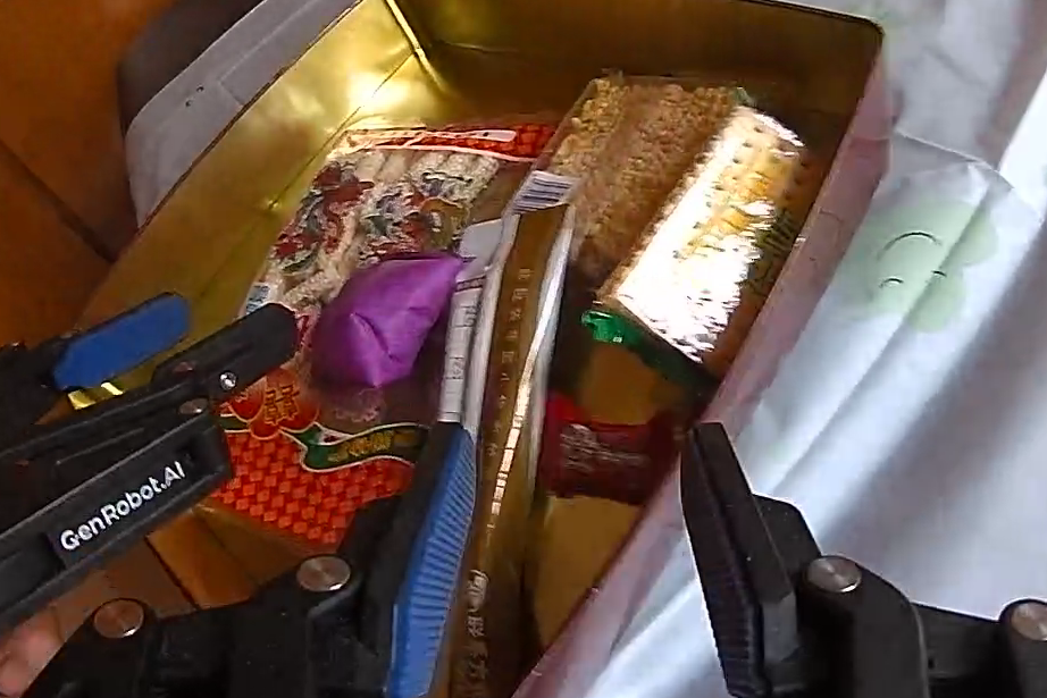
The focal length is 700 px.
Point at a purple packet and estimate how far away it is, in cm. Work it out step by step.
Pixel: (386, 310)
Endpoints: (343, 384), (415, 254)
Size in pixels = √((415 − 343)² + (384 − 254)²) = 149 px
True size ≈ 5.2 cm
Distance from the camera = focal length × true size / size in pixels = 700 × 5.2 / 149 = 24.4 cm
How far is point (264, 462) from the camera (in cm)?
24.5
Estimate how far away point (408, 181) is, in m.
0.30
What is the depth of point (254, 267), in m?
0.33
